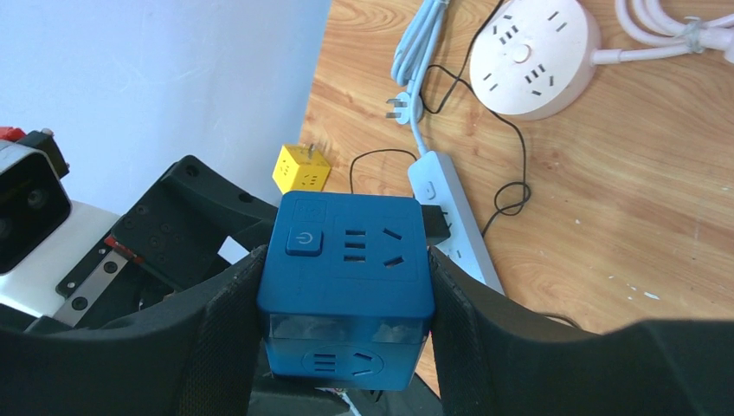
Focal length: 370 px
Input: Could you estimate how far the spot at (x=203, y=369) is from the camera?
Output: 85 mm
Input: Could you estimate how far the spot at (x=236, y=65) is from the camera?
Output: 582 mm
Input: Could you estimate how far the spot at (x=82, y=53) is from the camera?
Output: 472 mm
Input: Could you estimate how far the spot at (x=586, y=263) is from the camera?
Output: 294 mm
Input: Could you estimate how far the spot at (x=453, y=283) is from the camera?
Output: 103 mm
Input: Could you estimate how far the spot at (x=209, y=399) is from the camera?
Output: 89 mm
